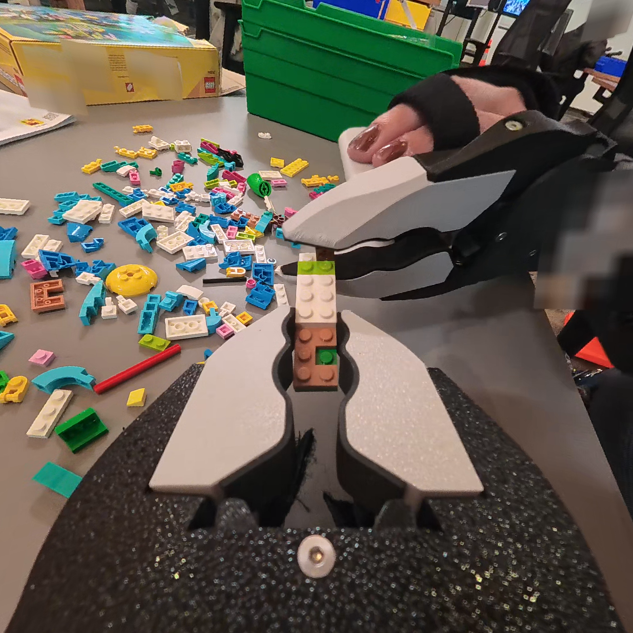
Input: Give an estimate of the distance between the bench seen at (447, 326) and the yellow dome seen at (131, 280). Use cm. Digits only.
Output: 23.4
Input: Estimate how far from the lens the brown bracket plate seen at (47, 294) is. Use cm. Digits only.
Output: 19.8
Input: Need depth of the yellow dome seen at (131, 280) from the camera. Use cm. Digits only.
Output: 21.5
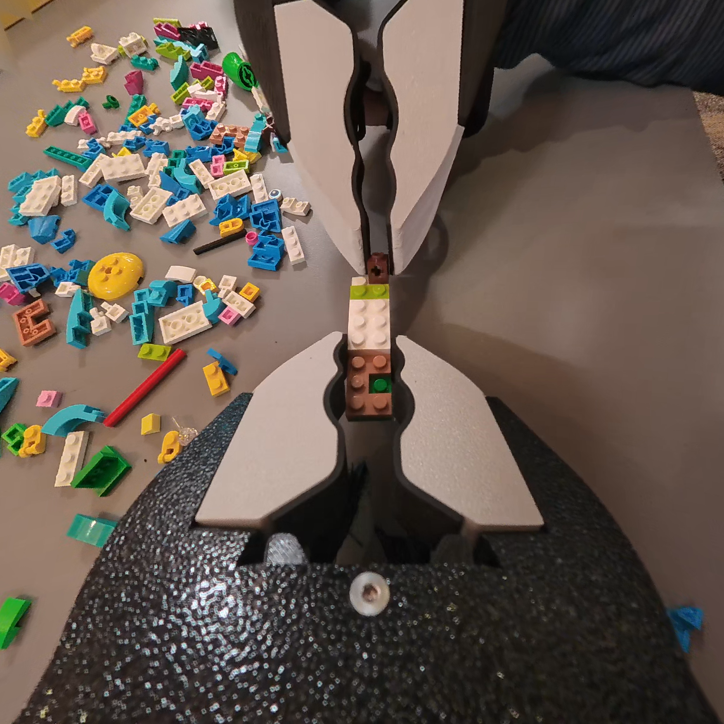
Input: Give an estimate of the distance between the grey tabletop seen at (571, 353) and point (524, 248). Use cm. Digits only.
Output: 6.1
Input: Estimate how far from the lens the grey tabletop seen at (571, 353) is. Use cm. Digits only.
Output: 15.0
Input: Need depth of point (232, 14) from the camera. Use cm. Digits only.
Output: 28.9
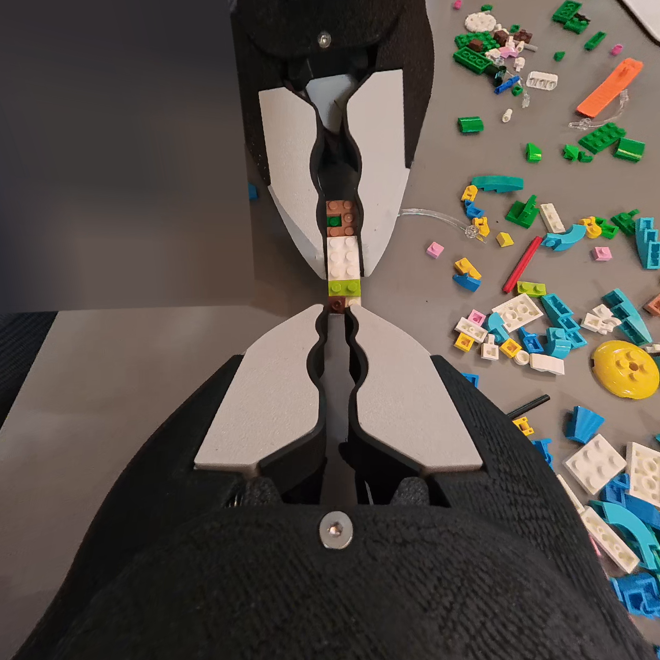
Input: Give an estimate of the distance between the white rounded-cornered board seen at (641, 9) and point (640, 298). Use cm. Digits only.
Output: 32.4
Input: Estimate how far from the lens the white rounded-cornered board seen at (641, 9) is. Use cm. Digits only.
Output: 26.6
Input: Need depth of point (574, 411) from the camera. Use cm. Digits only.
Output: 14.4
